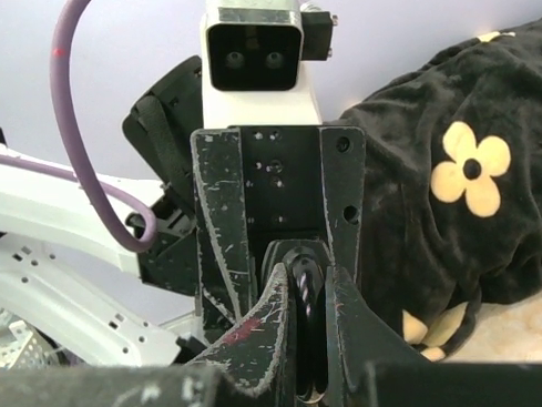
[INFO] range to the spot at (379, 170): 56.0 centimetres
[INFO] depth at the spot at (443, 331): 55.0 centimetres
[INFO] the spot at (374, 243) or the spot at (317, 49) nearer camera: the spot at (317, 49)
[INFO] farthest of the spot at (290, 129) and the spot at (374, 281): the spot at (374, 281)
